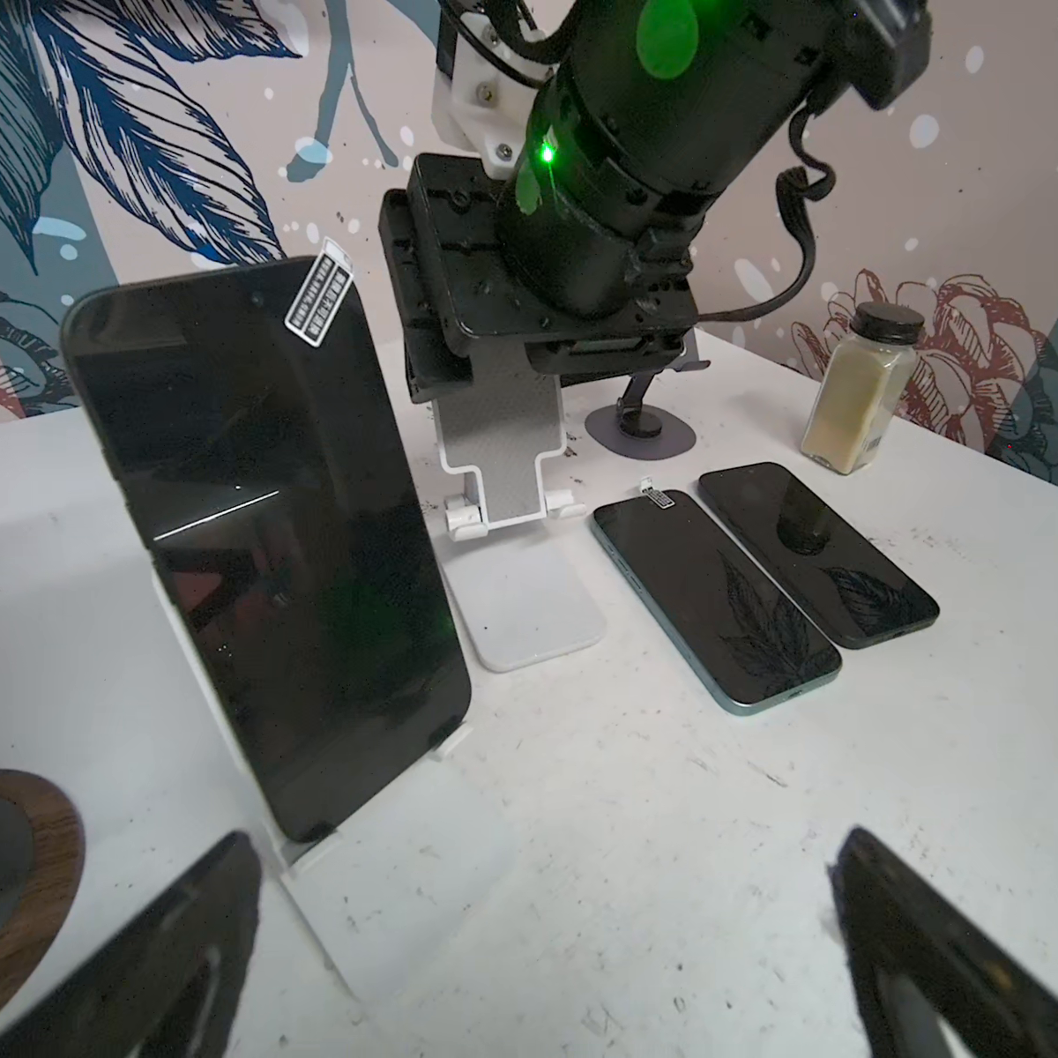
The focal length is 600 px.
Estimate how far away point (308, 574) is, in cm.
16.6
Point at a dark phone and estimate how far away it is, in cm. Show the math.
Location: (249, 435)
Edge pixels: (189, 276), (399, 773)
Size in the image = √((399 − 189)² + (773 − 276)²) = 540 px
Real size ≈ 14.5 cm
Depth = focal length × real size ÷ size in the image = 600 × 14.5 ÷ 540 = 16.1 cm
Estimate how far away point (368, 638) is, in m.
0.18
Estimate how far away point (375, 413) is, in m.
0.17
